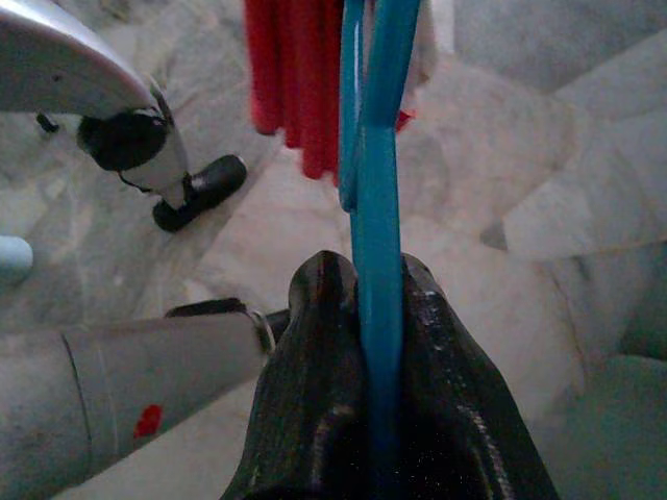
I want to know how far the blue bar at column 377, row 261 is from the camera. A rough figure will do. 3 inches
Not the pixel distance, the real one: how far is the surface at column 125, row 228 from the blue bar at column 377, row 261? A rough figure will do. 30 inches
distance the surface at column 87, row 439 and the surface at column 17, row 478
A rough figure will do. 1 inch
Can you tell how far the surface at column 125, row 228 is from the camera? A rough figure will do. 29 inches
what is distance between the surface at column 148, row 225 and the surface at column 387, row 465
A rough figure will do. 29 inches
